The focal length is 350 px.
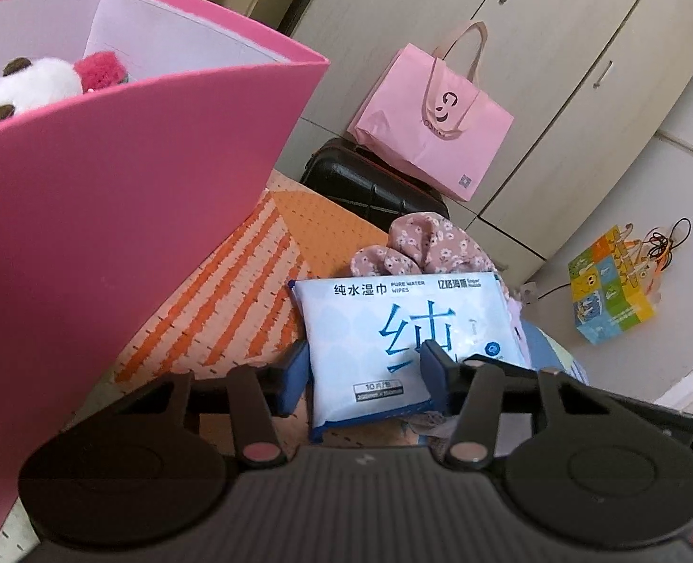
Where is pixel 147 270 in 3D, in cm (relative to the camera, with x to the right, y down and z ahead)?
(-6.9, -0.3, 10.9)

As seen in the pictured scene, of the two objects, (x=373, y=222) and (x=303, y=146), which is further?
(x=303, y=146)

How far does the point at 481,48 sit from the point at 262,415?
0.908 metres

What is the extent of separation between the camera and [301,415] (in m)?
0.145

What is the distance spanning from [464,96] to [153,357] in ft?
2.625

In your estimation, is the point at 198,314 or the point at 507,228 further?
the point at 507,228

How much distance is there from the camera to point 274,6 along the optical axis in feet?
2.567

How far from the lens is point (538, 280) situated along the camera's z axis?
3.643ft

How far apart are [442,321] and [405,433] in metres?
0.059

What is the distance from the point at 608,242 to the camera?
2.441 ft

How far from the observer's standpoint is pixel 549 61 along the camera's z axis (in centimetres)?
66.5

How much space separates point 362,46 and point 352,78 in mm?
88

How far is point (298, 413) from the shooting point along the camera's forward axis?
0.478 feet

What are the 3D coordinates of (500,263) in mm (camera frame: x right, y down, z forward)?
(513, -59, 1098)

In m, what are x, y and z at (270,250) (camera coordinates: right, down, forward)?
(-0.045, -0.018, 0.208)

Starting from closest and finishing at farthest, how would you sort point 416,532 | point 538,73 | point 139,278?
point 416,532, point 139,278, point 538,73

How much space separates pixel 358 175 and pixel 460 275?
0.582 m

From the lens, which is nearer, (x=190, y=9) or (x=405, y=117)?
(x=190, y=9)

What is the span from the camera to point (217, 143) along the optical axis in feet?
0.337

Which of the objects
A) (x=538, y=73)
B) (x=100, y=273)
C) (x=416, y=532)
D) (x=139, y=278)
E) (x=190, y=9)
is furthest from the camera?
(x=538, y=73)

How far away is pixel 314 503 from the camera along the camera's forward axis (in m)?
0.047

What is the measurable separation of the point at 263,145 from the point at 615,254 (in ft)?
2.995

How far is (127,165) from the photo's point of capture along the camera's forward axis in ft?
0.208
